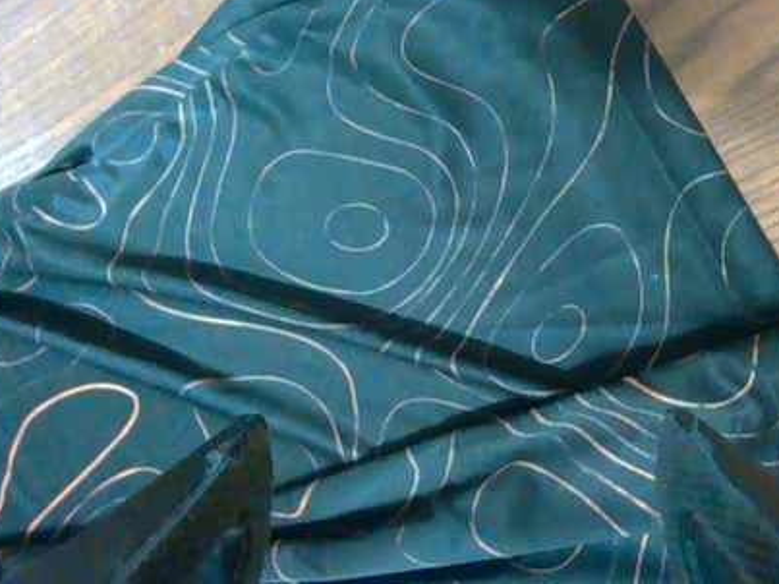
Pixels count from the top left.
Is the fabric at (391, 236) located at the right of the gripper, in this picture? no
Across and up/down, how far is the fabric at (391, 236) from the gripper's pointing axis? 2.9 centimeters left, 3.9 centimeters down
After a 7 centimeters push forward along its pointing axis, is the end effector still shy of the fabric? yes
